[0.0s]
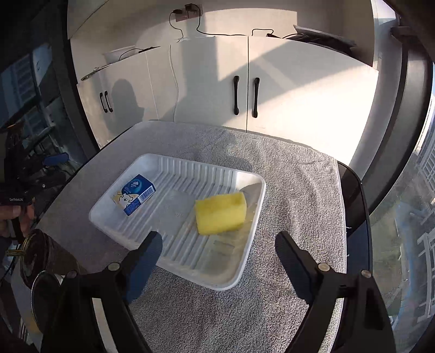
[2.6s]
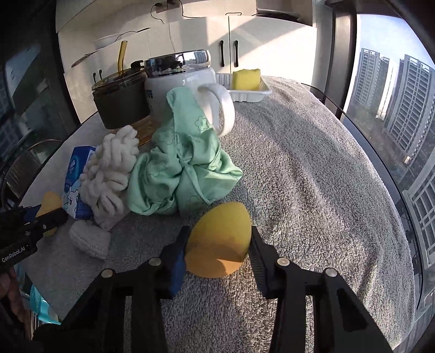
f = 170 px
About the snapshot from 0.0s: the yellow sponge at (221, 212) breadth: 6.4 centimeters.
